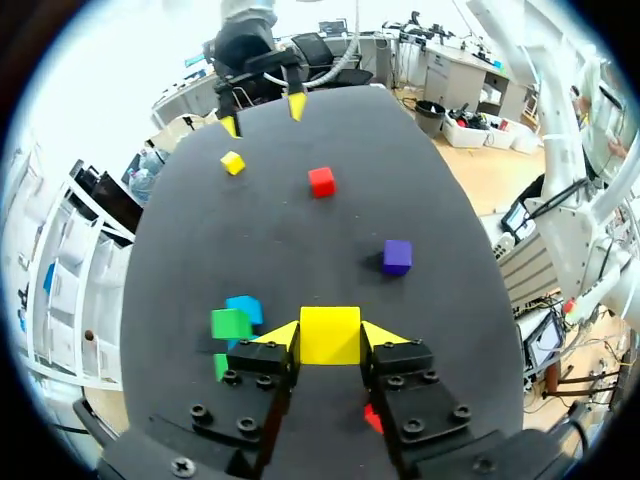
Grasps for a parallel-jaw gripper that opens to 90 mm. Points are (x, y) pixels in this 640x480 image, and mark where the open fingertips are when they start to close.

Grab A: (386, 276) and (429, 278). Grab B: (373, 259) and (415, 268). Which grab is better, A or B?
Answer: B

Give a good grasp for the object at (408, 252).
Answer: [[372, 260], [415, 262]]

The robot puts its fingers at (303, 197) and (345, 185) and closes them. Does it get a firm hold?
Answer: Yes

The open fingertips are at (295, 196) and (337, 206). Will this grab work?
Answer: No

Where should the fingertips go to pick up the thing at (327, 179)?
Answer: [[306, 190], [340, 183]]

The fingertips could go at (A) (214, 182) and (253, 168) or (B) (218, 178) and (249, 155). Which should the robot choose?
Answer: B

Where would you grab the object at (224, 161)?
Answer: [[222, 174], [247, 159]]

